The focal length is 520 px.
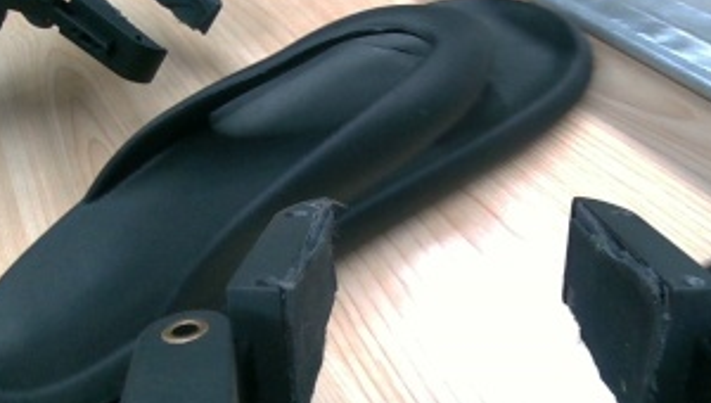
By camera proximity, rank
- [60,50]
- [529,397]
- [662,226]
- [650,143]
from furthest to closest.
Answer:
[60,50], [650,143], [662,226], [529,397]

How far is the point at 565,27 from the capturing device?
9.17 inches

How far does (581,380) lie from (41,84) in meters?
0.36

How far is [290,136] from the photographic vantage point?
0.22m

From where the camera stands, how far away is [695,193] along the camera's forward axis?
0.614ft

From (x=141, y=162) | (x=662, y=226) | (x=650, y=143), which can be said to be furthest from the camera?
(x=141, y=162)

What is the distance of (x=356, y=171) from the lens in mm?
178

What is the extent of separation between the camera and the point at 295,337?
0.238 ft

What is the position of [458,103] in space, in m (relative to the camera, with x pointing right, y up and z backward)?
(0.037, 0.035, -0.181)

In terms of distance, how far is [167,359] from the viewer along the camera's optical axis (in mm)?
65

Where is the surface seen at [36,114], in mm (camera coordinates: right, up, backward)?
(-190, 52, -331)

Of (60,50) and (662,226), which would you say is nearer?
(662,226)

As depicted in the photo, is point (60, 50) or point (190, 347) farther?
point (60, 50)

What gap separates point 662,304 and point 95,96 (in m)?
0.34

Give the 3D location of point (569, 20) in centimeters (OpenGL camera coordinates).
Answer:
(10.2, 8.6, -23.7)

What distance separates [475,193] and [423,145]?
0.143 ft

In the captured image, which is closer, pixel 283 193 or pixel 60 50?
pixel 283 193

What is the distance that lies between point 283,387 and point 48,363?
0.15 metres

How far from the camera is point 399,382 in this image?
0.579ft

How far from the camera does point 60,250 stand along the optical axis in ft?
0.72

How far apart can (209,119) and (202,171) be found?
25mm

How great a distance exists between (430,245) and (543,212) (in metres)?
0.05

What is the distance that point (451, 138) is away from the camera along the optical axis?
0.20 metres
